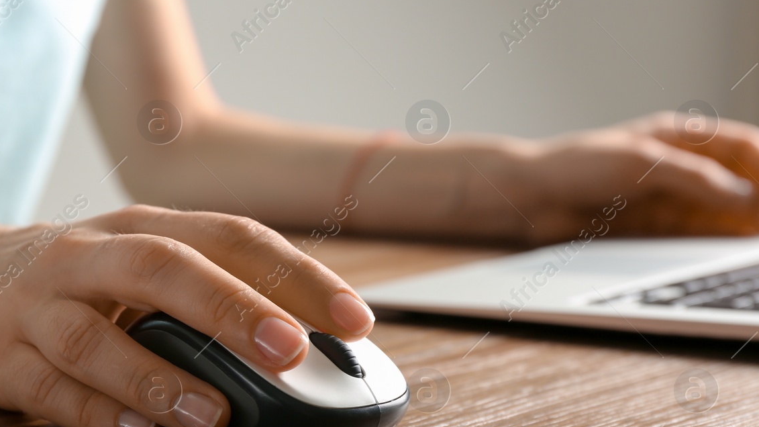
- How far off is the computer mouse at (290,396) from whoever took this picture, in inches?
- Depth: 16.6 inches.
